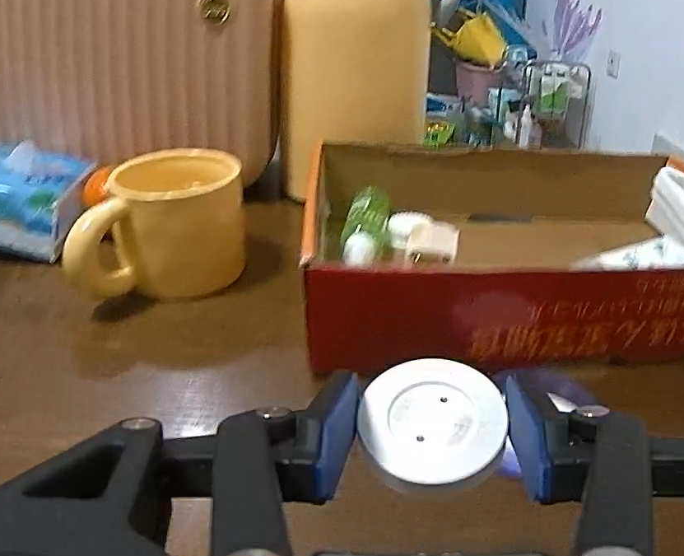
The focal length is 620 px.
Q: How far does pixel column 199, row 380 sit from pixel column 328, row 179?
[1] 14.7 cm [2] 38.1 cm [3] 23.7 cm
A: 3
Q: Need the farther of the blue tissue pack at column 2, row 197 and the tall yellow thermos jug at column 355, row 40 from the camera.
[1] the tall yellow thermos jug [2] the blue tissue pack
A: 1
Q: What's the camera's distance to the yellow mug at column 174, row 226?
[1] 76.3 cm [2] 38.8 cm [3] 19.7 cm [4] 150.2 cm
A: 2
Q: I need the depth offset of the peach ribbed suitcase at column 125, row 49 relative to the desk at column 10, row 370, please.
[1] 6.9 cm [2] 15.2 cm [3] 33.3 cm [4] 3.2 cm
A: 2
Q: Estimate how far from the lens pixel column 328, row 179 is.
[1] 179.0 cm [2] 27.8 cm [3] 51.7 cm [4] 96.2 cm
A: 3
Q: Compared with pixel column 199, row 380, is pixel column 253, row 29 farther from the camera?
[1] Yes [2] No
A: 1
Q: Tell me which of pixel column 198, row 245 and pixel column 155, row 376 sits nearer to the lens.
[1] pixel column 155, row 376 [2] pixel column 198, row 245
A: 1
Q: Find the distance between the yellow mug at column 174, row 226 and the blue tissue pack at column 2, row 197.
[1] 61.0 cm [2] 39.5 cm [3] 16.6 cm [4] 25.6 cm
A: 3
